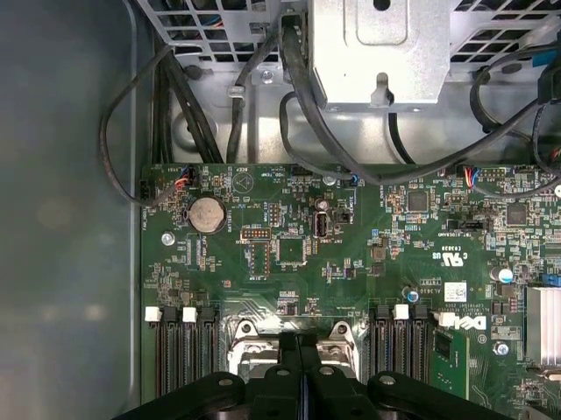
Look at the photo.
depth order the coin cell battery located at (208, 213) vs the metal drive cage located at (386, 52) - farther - the coin cell battery
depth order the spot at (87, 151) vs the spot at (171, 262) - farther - the spot at (171, 262)
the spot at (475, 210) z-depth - 7.9 inches
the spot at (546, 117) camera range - 8.3 inches
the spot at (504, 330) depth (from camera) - 7.9 inches
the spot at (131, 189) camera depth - 7.7 inches
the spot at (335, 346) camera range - 7.7 inches
